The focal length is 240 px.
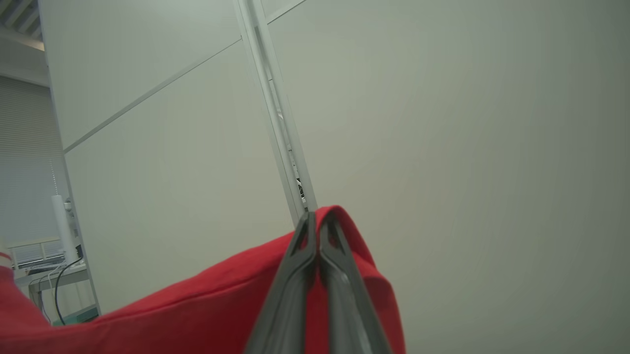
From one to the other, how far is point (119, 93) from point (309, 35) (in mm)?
713

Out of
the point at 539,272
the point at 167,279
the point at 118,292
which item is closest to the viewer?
the point at 539,272

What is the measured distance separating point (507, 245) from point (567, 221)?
0.359 feet

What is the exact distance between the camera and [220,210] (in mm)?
711

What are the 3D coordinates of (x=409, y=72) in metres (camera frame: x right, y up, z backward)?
(0.205, 0.267, -0.514)

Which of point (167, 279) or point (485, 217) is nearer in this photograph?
point (485, 217)

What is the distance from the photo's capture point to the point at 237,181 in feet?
2.246

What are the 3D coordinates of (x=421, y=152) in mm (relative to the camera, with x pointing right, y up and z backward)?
(232, 96, -522)

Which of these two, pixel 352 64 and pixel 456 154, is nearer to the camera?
pixel 456 154

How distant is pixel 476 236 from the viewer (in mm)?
491

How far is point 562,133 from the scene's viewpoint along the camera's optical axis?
42.7cm

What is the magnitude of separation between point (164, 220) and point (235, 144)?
0.370 metres

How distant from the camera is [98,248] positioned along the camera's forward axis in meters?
0.933

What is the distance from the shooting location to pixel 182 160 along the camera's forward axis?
0.751m

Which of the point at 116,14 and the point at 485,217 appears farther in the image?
the point at 116,14

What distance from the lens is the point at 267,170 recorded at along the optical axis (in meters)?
0.649

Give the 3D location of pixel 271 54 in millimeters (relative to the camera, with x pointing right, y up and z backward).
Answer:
(-104, 359, -609)

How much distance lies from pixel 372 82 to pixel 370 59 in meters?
0.052

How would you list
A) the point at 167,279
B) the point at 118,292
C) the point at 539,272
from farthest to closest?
the point at 118,292 > the point at 167,279 > the point at 539,272

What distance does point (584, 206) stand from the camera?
419 mm

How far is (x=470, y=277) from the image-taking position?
0.498 meters

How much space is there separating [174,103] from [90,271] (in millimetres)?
777

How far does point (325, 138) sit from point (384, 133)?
0.457ft
